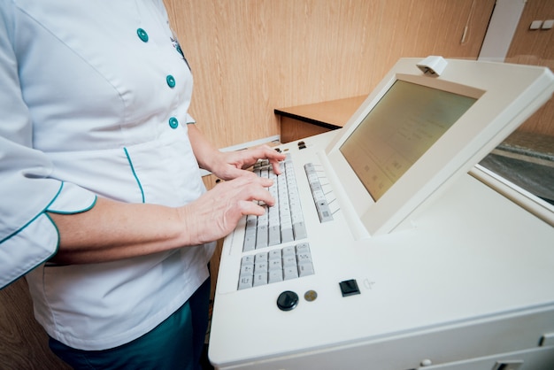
Measure how far the keyboard at <275, 233> and the computer screen at <400, 132> are from each other. 337 mm
